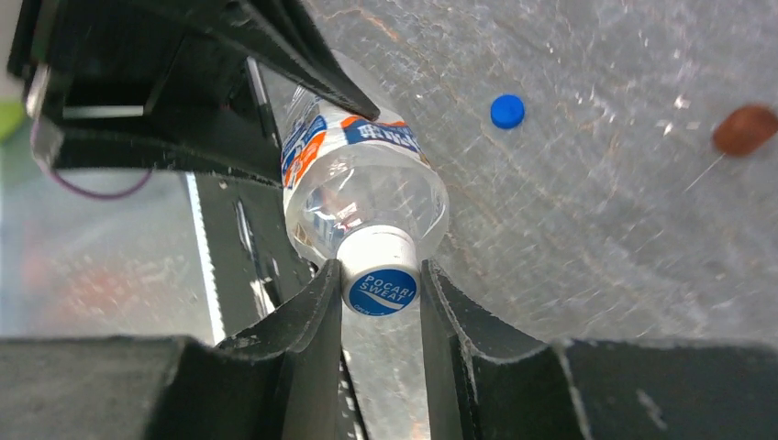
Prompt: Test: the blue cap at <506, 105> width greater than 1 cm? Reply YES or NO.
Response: YES

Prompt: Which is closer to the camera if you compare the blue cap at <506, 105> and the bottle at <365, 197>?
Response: The bottle

